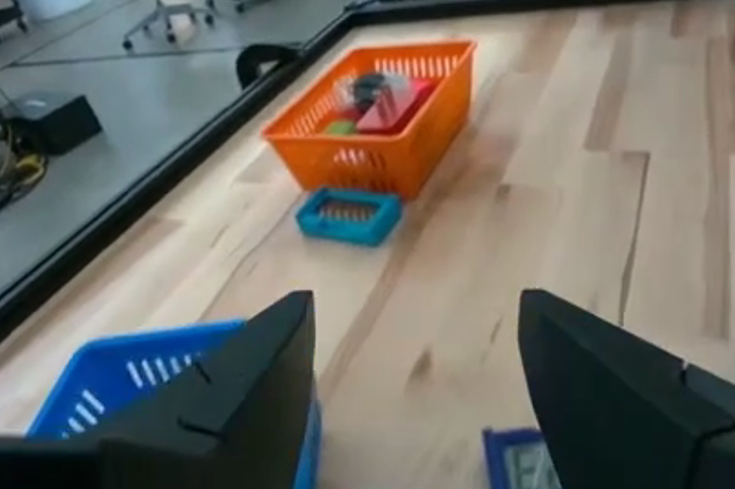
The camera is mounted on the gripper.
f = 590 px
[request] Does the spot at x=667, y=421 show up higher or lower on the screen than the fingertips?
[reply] The spot at x=667, y=421 is lower in the photo.
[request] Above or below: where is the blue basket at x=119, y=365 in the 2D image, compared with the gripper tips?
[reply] In the 2D image, the blue basket at x=119, y=365 is below the gripper tips.
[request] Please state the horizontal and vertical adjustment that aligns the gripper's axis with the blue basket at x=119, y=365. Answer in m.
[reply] It's 0.122 metres to the left and 0.103 metres down in the gripper's frame.
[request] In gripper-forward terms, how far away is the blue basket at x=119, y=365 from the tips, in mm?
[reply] Roughly 129 millimetres.
